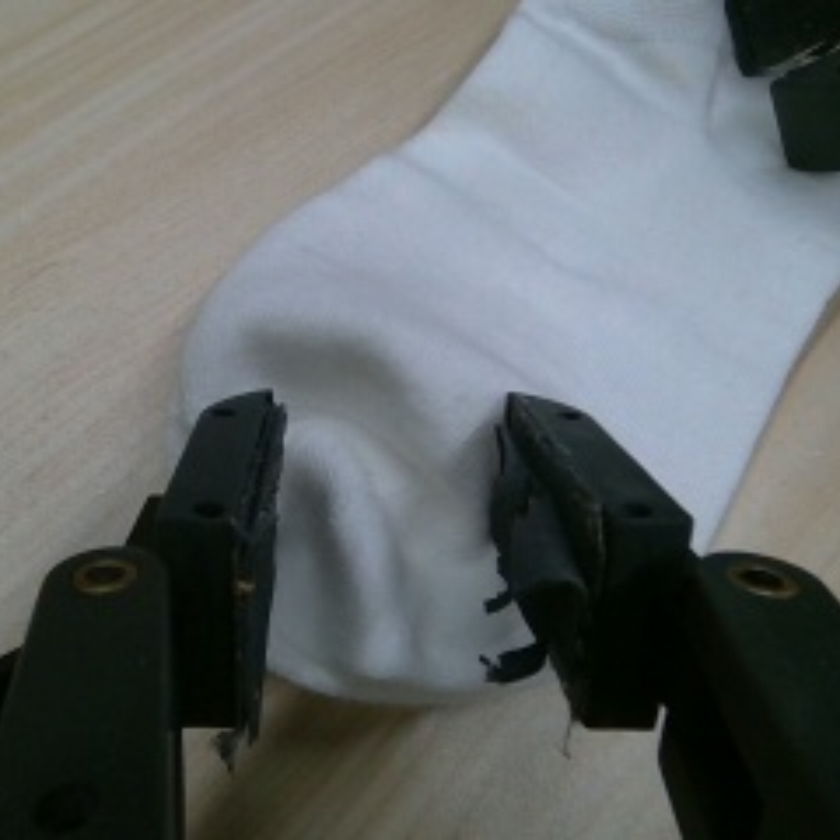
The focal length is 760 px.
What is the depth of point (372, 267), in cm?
11.9
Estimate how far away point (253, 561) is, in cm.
7.4
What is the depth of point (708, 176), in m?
0.16
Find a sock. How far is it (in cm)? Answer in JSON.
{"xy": [586, 253], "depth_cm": 14.2}
